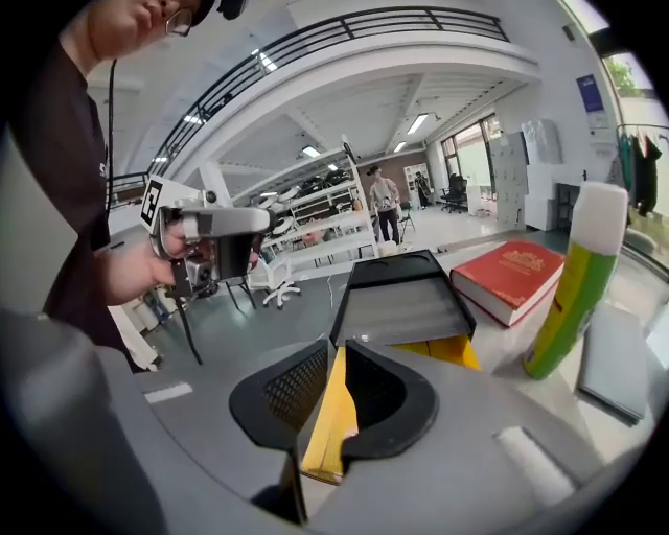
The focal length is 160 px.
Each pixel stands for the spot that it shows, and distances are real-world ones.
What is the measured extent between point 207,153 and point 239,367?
2.92 m

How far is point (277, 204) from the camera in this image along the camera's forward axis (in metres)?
2.00

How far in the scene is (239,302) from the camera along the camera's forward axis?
2411 millimetres

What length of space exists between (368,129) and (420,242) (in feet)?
10.19

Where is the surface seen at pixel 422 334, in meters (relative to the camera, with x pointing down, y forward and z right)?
(0.098, 0.191, 0.118)

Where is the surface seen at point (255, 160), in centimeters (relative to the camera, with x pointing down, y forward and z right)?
(-246.0, 310.9, -194.5)

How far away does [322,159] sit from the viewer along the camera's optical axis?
5.785 feet

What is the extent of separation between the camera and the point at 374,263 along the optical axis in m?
0.39

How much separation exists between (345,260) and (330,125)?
2909mm

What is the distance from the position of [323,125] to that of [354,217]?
2392mm

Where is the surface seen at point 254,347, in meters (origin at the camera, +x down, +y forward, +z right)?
(0.850, 1.380, -0.839)

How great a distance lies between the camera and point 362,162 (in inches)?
212.18

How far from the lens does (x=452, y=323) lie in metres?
0.19

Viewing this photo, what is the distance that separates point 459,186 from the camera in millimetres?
3882

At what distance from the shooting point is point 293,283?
2.29 m

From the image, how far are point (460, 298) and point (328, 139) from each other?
4451mm

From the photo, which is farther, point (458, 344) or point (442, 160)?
point (442, 160)

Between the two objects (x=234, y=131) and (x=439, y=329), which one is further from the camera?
(x=234, y=131)

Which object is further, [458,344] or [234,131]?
[234,131]

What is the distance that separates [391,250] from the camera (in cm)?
240.6

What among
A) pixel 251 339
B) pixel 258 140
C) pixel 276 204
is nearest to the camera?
pixel 251 339

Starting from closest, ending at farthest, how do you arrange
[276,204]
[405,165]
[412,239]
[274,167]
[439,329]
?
[439,329], [276,204], [412,239], [274,167], [405,165]

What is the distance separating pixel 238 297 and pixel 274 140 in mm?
3177
